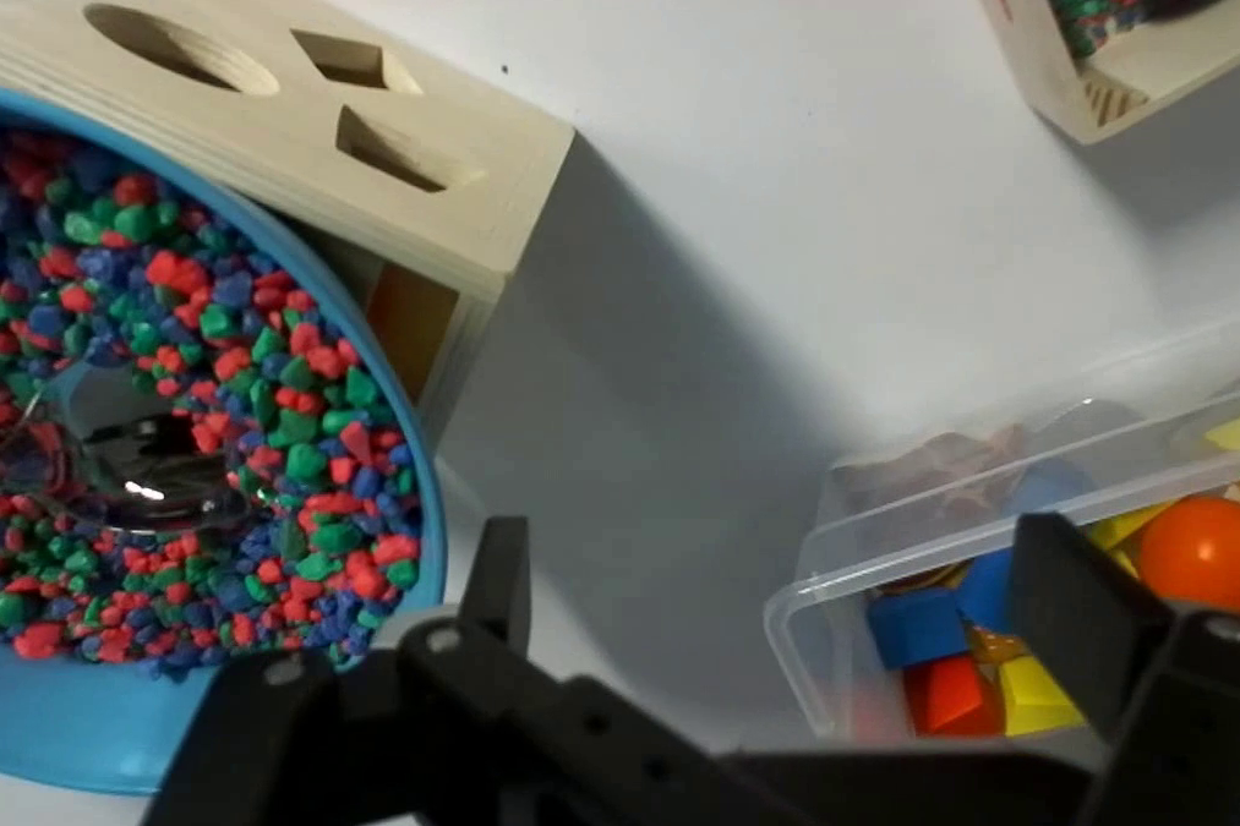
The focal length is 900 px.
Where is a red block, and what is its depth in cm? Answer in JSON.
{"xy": [952, 698], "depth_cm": 39.1}
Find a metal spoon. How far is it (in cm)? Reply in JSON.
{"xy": [120, 475], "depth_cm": 21.0}
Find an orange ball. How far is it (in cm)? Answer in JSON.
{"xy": [1214, 551], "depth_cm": 34.3}
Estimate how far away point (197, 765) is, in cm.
9.2
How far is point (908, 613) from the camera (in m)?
0.382
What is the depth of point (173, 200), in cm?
17.3
